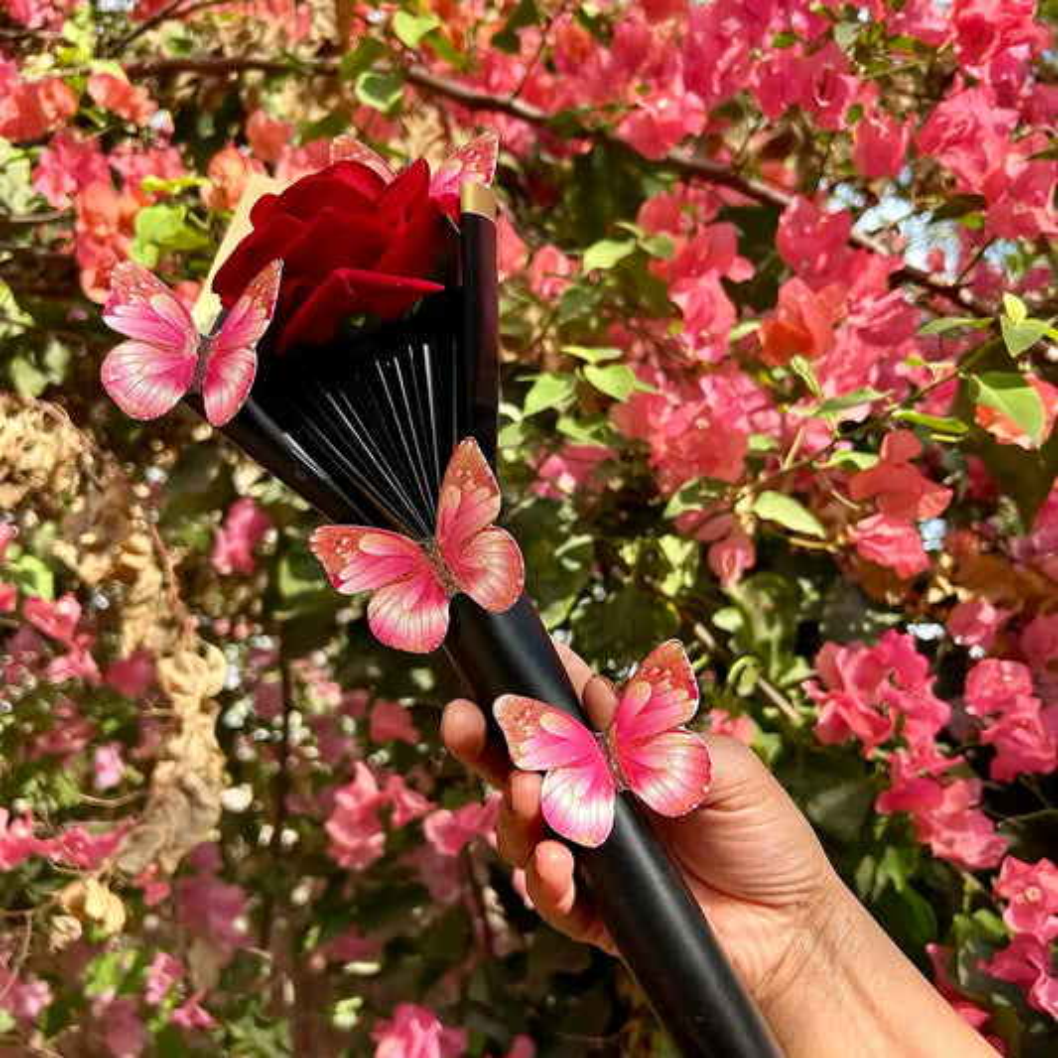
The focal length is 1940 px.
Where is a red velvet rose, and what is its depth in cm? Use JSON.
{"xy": [340, 249], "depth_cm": 62.9}
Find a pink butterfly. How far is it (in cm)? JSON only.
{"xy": [614, 751], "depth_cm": 66.9}
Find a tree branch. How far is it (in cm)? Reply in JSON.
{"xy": [596, 133], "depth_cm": 107.5}
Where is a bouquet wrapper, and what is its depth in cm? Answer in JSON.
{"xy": [511, 650], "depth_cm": 66.4}
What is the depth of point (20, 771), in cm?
121.4
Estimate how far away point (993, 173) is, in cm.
91.8
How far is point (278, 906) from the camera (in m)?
1.191
